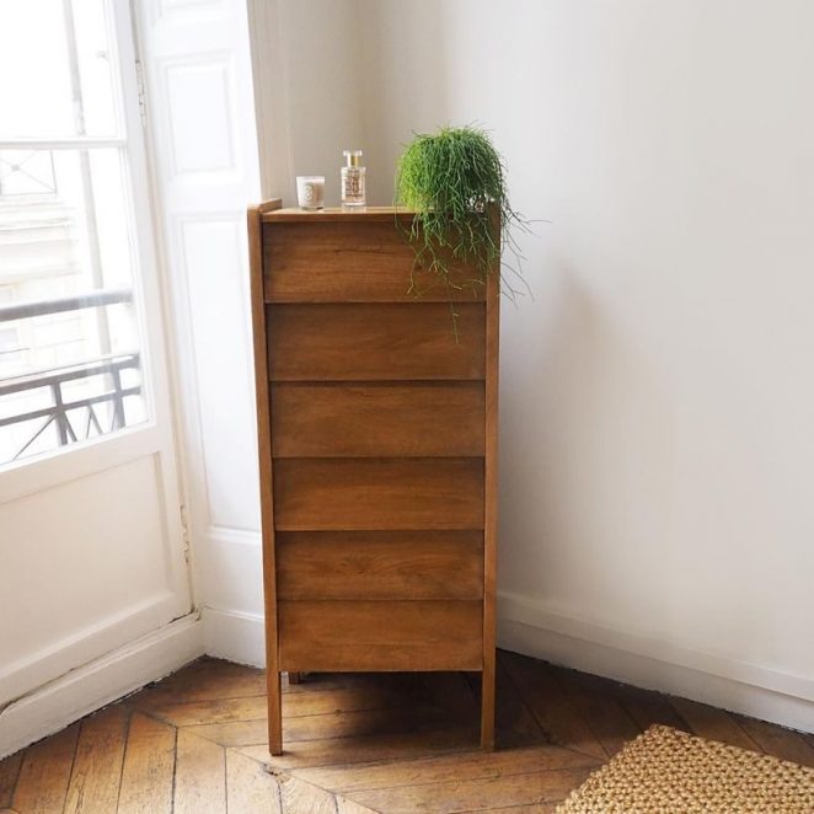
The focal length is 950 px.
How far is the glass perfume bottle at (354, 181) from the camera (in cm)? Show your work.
Endpoints: (353, 150), (353, 206)
Actual size ≈ 12.2 cm
Apparent size = 206 - 150 = 56 px
Distance from the camera = focal length · actual size / apparent size = 950 · 12.2 / 56 = 207.0 cm
